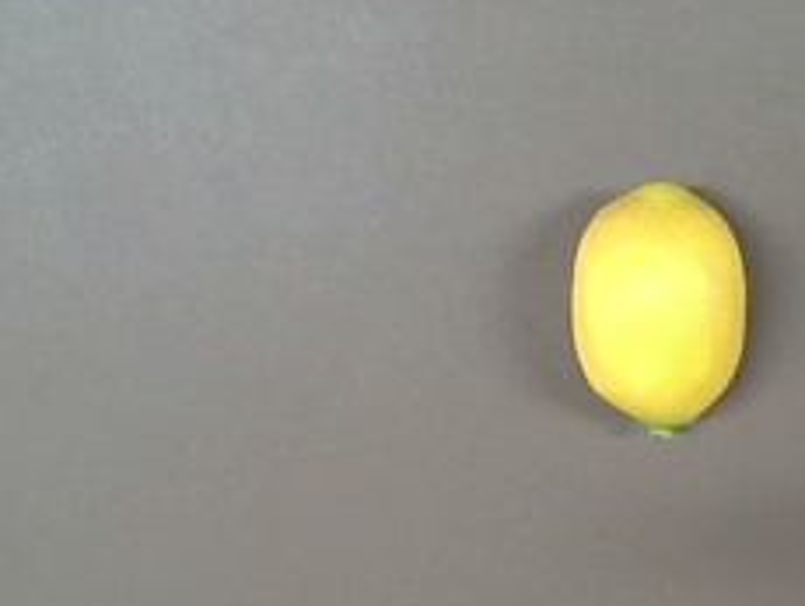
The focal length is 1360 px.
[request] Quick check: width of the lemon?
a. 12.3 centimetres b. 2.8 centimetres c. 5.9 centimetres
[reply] c. 5.9 centimetres
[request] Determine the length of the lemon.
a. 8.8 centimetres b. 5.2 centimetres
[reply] a. 8.8 centimetres
